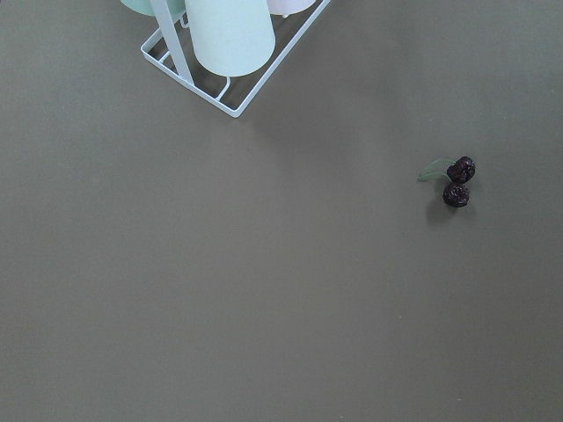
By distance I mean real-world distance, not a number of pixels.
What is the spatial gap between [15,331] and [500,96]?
22.20 inches

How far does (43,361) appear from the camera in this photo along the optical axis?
0.386 metres

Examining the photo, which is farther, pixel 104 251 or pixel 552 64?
pixel 552 64

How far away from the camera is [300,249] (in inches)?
16.37

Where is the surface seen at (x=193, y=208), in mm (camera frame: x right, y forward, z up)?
(-91, 424, 5)

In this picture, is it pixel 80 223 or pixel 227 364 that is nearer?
pixel 227 364

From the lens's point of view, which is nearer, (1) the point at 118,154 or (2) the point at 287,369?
(2) the point at 287,369

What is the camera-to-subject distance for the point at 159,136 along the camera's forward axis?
1.453 feet

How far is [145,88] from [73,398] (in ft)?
1.064

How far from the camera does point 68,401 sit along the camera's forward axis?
378 millimetres

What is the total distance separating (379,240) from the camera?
1.375ft

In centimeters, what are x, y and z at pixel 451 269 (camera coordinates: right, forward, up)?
(17.1, 41.3, -5.7)

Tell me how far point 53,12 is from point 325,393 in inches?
20.43

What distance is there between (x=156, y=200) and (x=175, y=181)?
0.091 ft

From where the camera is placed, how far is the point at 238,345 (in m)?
0.393

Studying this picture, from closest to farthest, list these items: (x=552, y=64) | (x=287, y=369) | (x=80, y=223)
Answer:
(x=287, y=369) → (x=80, y=223) → (x=552, y=64)

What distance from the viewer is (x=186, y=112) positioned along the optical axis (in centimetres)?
45.0

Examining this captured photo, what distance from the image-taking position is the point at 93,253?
1.350 ft

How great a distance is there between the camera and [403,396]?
15.11 inches

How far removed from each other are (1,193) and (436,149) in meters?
0.463

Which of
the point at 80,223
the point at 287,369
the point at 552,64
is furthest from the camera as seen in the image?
the point at 552,64

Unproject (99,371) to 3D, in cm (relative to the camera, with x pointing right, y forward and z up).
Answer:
(-17.2, 38.5, -14.9)

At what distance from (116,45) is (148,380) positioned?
366mm
